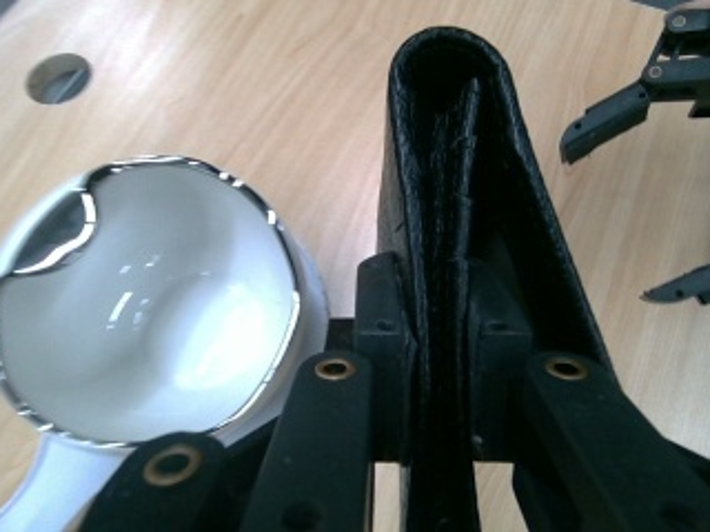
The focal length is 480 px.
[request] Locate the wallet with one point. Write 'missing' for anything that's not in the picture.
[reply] [453, 222]
